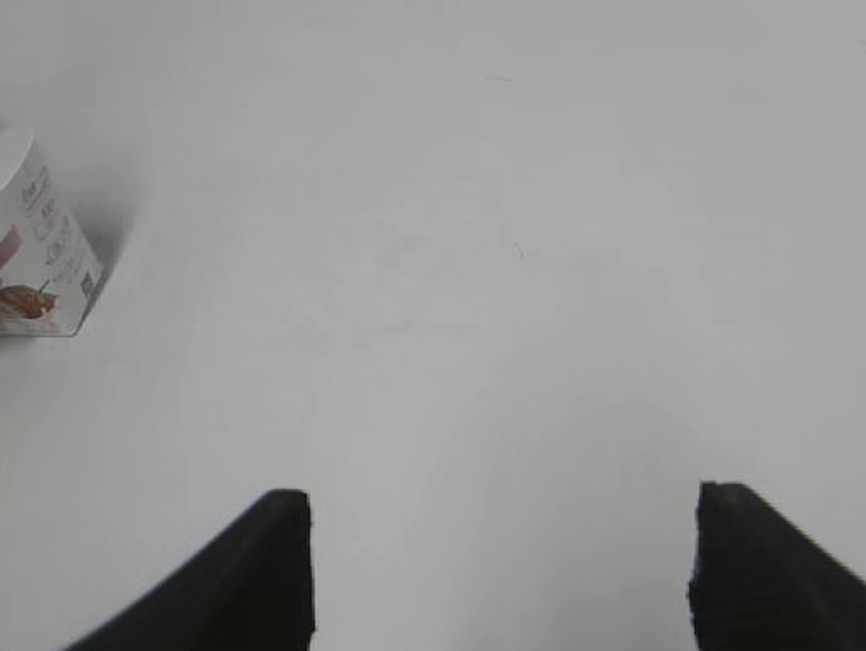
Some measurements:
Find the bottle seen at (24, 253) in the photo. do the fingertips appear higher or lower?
In the photo, the fingertips appear lower than the bottle seen at (24, 253).
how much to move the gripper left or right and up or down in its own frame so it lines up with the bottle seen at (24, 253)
Move 21.7 centimetres left and 3.5 centimetres down.
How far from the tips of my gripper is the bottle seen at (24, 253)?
My estimate: 35.4 centimetres.
